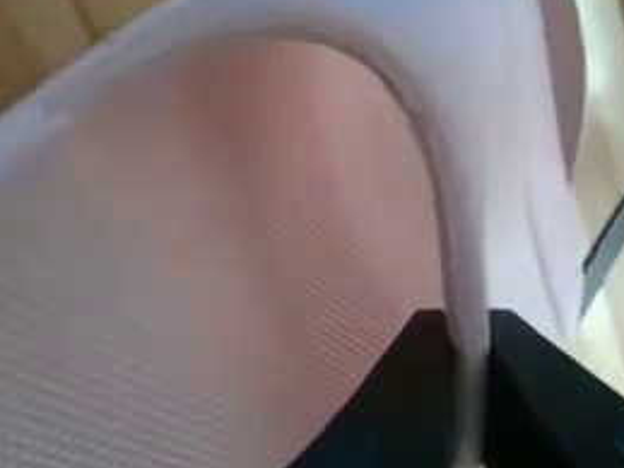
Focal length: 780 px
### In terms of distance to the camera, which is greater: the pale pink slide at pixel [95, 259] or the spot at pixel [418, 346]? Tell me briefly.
The pale pink slide at pixel [95, 259], by depth.

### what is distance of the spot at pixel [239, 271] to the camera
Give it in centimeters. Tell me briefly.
14.9 cm.

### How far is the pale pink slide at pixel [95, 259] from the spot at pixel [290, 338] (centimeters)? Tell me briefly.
Somewhere around 4.3 cm.

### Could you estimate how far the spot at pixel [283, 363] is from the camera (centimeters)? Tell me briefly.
I'd estimate 15.5 cm.

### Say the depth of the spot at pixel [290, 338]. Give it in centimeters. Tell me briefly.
About 15.6 cm from the camera.

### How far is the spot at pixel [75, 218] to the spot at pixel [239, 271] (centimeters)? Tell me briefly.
It comes to 3.3 cm.

